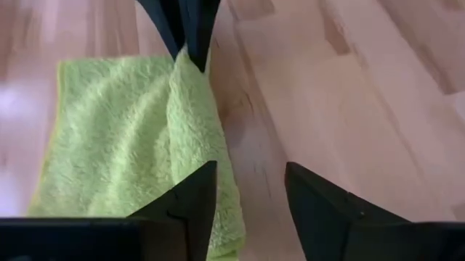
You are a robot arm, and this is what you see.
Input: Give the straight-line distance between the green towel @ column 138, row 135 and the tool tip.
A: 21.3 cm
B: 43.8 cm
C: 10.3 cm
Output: C
